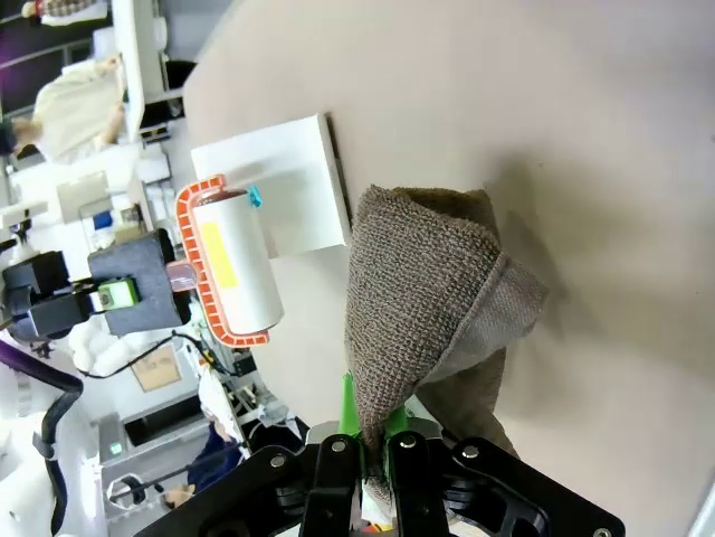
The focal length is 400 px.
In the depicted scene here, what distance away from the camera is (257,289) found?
0.300 m

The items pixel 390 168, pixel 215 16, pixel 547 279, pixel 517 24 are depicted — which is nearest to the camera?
pixel 517 24

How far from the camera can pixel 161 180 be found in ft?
15.906

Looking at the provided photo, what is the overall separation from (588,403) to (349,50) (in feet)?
0.896

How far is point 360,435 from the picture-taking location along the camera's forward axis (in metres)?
0.110

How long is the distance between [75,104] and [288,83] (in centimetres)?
172.2

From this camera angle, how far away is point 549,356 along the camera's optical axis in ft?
0.687

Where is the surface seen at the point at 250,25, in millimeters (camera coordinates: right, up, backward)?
(-112, 263, -360)

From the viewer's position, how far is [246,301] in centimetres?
29.9

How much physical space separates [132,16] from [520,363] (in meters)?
1.592

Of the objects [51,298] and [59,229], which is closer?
[51,298]

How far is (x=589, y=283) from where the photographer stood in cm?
17.6

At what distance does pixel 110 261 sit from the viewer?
1.032ft

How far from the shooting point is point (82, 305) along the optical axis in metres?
0.300

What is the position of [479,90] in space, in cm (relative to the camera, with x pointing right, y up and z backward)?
(6.3, 9.7, -19.0)

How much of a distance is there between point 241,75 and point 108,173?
520.2 centimetres

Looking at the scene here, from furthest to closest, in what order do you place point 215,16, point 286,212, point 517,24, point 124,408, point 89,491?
point 124,408 > point 89,491 > point 215,16 > point 286,212 > point 517,24

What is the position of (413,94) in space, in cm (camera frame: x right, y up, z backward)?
(3.4, 11.0, -22.8)

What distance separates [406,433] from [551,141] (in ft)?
0.478

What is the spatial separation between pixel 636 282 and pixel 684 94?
0.281 feet

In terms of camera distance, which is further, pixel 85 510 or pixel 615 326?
pixel 85 510

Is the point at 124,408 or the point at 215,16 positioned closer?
the point at 215,16

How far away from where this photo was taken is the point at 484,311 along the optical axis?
10.7 centimetres
